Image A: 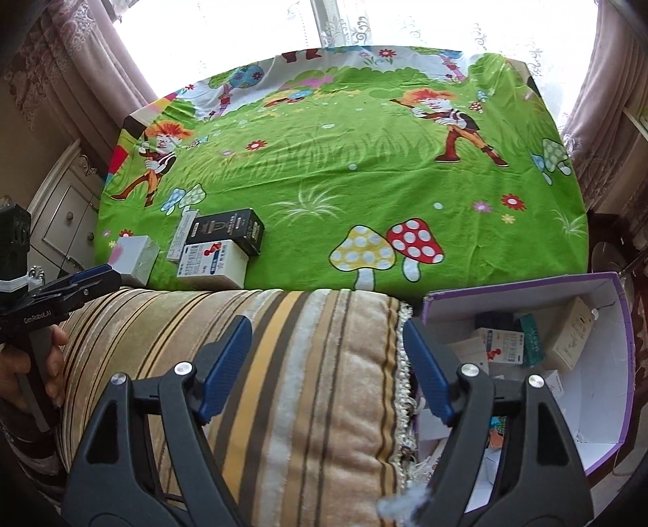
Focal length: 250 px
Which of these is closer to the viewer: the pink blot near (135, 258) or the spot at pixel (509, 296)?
The spot at pixel (509, 296).
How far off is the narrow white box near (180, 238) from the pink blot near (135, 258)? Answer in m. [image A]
0.086 meters.
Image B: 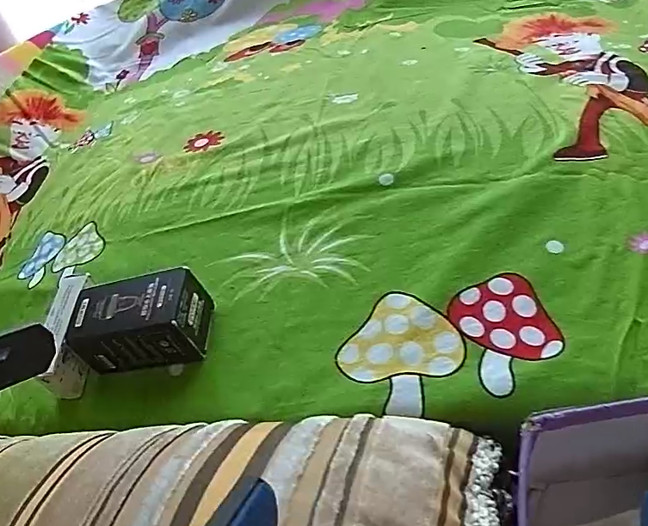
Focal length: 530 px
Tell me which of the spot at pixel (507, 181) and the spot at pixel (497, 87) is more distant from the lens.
The spot at pixel (497, 87).
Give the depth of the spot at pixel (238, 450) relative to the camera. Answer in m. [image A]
0.093 meters.
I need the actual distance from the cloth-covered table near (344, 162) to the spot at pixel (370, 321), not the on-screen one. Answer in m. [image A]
0.222 meters.
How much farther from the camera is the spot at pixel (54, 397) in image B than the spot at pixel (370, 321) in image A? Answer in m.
0.138 meters.
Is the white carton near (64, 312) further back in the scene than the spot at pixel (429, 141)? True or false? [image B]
False.
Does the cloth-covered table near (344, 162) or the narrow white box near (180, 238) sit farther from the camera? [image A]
The cloth-covered table.
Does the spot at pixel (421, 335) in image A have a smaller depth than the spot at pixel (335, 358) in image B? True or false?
True.
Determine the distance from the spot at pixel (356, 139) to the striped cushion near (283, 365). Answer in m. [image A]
0.320 meters.
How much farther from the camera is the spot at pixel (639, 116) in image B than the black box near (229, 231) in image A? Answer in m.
0.091 meters.
